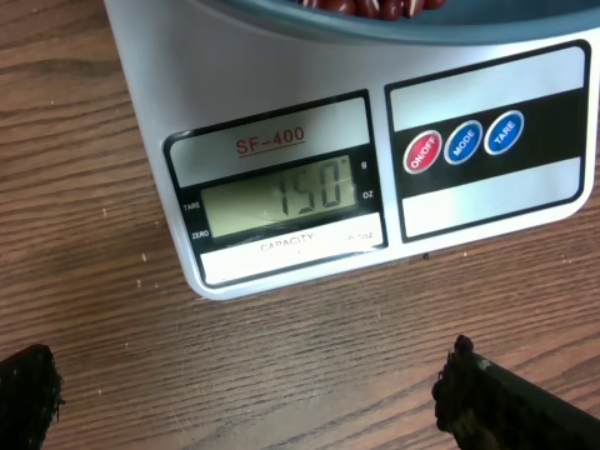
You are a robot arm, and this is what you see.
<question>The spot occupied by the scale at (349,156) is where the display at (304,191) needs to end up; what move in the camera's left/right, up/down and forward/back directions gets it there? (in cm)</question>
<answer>1.5 centimetres right, 1.2 centimetres up and 0.3 centimetres back</answer>
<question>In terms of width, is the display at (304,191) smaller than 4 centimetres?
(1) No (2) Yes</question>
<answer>2</answer>
